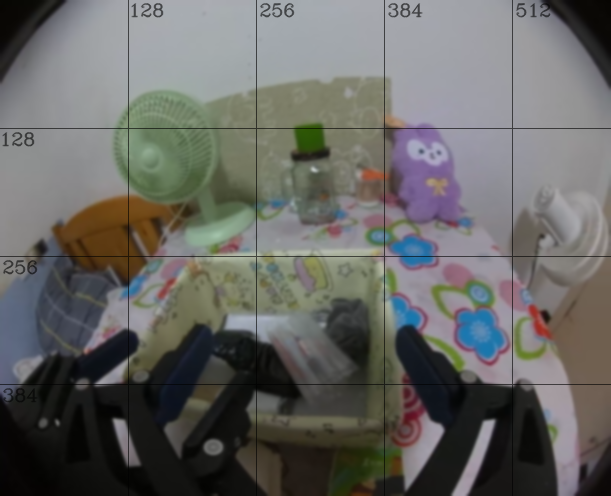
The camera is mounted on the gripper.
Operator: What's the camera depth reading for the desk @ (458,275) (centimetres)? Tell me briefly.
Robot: It's about 28.4 centimeters away.
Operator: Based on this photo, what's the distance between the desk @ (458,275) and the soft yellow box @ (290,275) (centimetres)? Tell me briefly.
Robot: 24.2 centimeters or so.
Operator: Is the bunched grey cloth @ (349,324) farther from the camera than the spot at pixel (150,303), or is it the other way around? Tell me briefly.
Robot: the spot at pixel (150,303)
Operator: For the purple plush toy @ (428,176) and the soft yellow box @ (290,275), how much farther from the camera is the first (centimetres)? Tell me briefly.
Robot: Just about 14.5 centimeters.
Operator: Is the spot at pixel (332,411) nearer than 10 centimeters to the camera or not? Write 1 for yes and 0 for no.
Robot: 0
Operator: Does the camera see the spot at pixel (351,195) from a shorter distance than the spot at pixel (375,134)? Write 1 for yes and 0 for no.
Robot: 0
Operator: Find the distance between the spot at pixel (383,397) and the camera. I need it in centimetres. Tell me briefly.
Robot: Its depth is about 11.7 centimeters.
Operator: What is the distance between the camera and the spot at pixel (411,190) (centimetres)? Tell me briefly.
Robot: Estimated at 39.3 centimeters.
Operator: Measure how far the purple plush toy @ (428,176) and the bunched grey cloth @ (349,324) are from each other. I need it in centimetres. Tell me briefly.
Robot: Around 33.9 centimeters.
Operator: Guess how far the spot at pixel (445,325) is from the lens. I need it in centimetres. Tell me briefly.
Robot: 23.0 centimeters.
